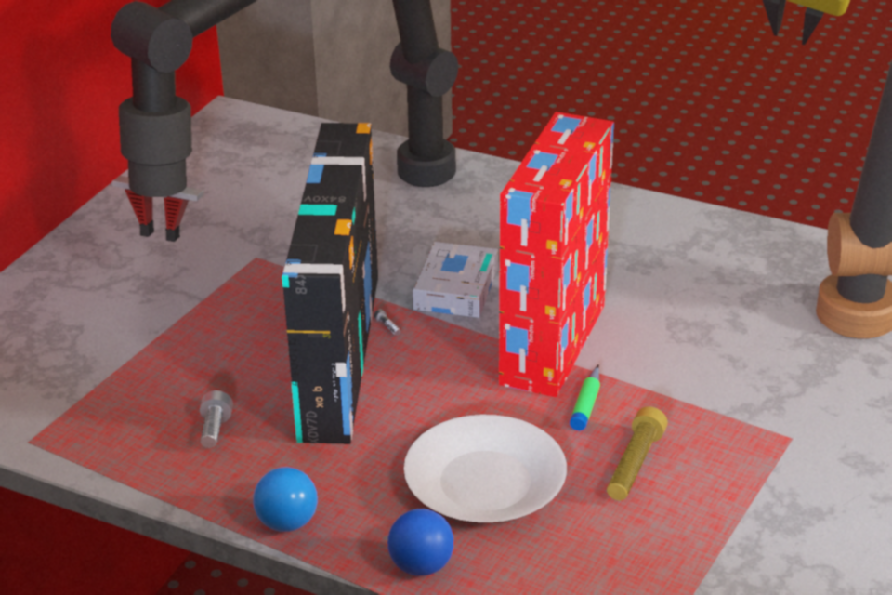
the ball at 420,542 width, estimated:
0.2 ft
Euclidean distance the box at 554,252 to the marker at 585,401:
0.5 ft
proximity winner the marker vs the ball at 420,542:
the ball
